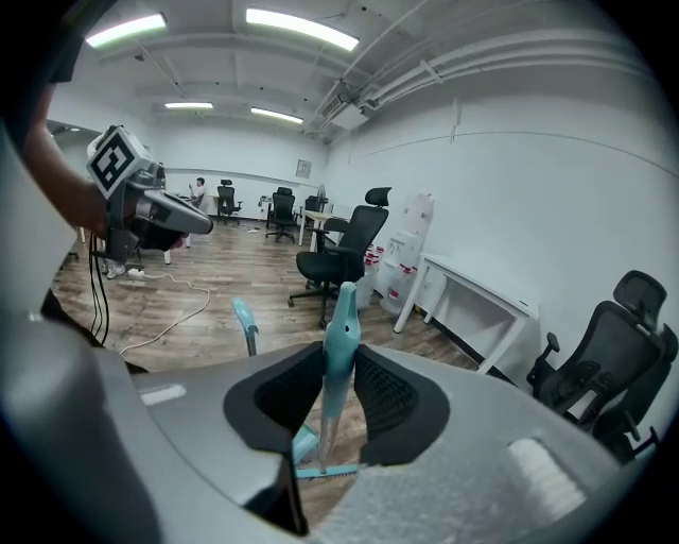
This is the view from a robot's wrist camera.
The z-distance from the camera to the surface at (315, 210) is 14 feet.
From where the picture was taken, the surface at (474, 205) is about 4 feet away.
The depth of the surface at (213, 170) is 11 feet.
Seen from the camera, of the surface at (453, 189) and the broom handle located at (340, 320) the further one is the surface at (453, 189).
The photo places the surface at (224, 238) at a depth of 8 feet.
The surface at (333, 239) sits 13 feet from the camera.
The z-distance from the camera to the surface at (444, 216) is 5 feet.
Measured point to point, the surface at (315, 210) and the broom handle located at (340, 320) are 14 feet apart.
